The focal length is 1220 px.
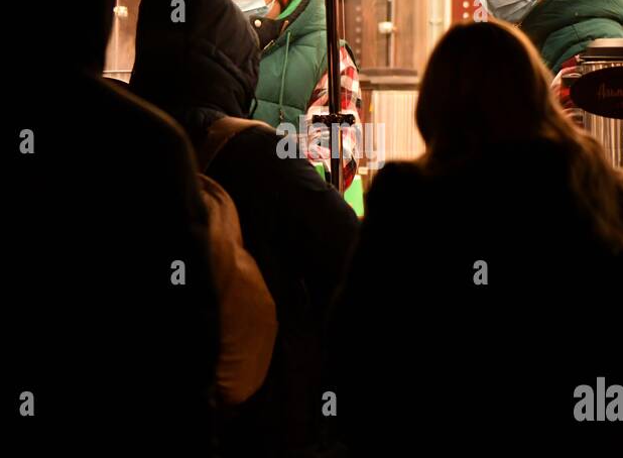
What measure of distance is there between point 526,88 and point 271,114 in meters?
1.64

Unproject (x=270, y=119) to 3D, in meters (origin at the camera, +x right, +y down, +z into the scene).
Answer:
(-0.13, -0.35, 3.85)

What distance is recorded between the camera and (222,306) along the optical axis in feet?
8.21

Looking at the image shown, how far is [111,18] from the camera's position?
7.32 ft

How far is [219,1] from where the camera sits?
8.83 feet

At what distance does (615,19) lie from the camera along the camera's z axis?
3.88 metres

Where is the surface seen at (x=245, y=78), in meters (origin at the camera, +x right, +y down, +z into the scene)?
(-0.15, -0.34, 2.77)

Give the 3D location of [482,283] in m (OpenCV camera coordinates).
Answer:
(0.31, 0.10, 2.19)

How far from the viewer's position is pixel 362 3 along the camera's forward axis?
3.95m

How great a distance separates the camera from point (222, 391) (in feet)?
8.36

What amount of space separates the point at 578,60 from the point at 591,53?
2.0 inches

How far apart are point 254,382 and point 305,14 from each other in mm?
1669

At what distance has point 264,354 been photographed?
2592mm

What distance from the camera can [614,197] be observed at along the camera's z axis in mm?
2231

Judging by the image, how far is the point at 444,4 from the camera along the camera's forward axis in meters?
3.90
